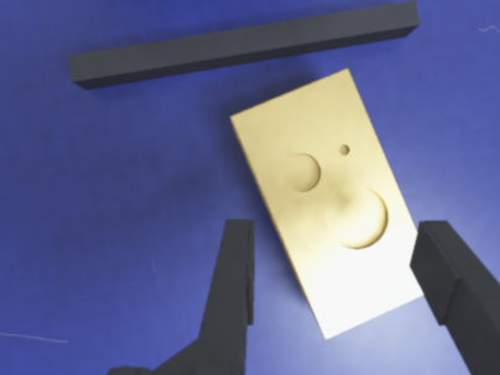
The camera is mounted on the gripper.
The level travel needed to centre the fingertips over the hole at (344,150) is 3 cm.
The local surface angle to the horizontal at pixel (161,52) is 0°.
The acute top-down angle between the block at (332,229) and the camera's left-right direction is 67°.
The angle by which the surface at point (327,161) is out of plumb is 89°.
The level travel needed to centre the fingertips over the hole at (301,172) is 2 cm.
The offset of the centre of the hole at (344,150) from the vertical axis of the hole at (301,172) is 2 cm.
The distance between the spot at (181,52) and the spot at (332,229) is 10 cm.
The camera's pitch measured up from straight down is 1°.
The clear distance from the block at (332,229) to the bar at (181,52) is 2 cm.
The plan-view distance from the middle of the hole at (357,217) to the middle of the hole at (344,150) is 3 cm.
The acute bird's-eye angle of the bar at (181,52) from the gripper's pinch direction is 11°.
